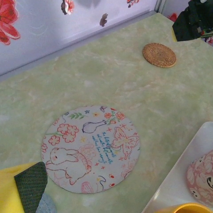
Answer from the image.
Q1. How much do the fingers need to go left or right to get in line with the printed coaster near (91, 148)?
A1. left 73 millimeters

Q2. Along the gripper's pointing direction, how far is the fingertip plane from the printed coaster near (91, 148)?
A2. 175 millimeters

